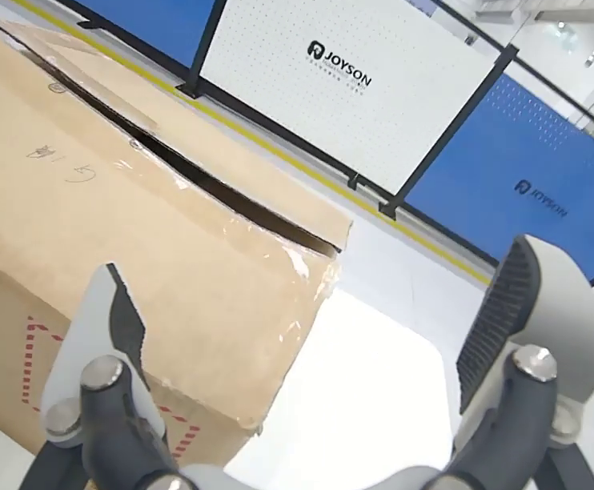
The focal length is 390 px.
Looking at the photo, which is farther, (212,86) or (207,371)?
(212,86)

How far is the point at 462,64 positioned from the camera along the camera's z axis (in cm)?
200.3

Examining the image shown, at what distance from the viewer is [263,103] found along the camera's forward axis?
2.365 m

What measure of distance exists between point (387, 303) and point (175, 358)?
163.9 centimetres

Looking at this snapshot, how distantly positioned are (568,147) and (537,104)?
0.331 metres

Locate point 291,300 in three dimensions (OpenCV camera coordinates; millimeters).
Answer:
(-4, 38, 238)

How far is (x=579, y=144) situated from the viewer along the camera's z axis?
2058 millimetres

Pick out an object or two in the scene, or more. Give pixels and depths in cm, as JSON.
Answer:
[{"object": "brown cardboard box", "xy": [36, 201], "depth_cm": 21.0}]

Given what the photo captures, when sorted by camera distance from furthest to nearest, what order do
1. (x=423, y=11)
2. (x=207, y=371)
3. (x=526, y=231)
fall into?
(x=526, y=231), (x=423, y=11), (x=207, y=371)

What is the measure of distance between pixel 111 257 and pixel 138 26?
8.366 ft

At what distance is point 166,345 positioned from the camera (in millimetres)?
194

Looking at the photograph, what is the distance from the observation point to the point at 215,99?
2.411m

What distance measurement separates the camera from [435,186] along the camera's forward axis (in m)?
2.409

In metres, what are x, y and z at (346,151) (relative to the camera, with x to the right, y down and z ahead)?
(0.294, -0.547, 2.432)

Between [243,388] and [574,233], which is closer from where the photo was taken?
[243,388]

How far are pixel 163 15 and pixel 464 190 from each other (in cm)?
207.8

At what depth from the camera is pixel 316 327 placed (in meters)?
0.484

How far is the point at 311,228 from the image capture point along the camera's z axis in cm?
28.8
